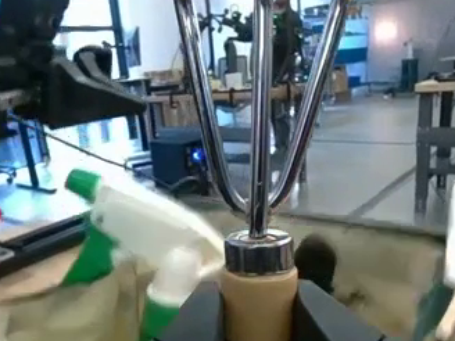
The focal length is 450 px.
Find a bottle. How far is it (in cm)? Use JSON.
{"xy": [178, 273], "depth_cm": 20.3}
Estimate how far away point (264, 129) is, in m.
0.098
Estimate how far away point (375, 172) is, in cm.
393.1
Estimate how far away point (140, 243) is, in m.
0.201
